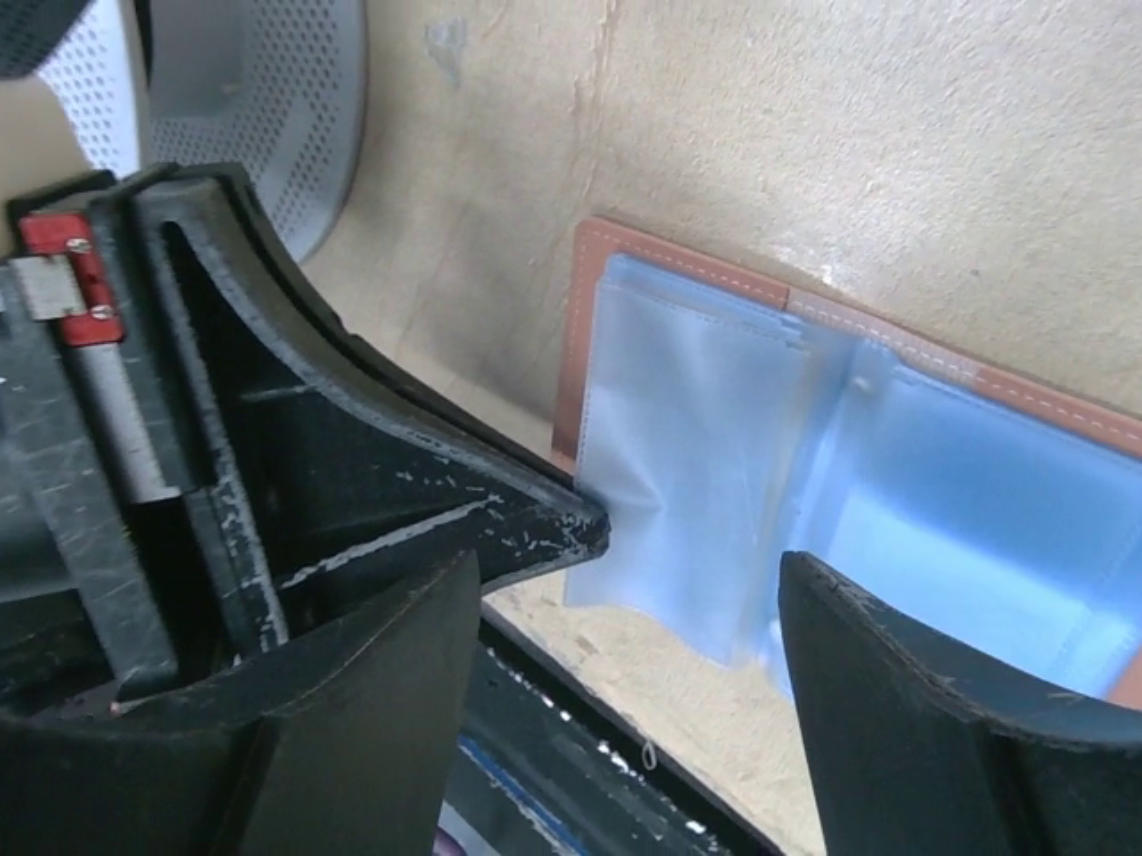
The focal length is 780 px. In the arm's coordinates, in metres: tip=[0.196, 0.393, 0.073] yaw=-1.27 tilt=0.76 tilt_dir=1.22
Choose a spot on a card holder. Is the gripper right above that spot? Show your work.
Card holder: at (775, 427)
Where the gripper would land: (766, 477)
Gap right in the image ≈ 0.001 m
Gap up in the image ≈ 0.013 m
Image right, in the arm's axes = (cos(yaw), sin(yaw)) = (cos(-1.27), sin(-1.27)) = (0.296, -0.955)
Image up, in the arm's axes = (-sin(yaw), cos(yaw)) = (0.955, 0.296)
Move = gap right * image right + gap up * image up = 0.001 * (0.296, -0.955) + 0.013 * (0.955, 0.296) = (0.013, 0.003) m
New position = tip + move = (0.196, 0.393) + (0.013, 0.003) = (0.209, 0.396) m
Length of the move = sqrt(0.013^2 + 0.003^2) = 0.013 m
Lined up (within 0.02 m)? 0.013 < 0.02, so yes
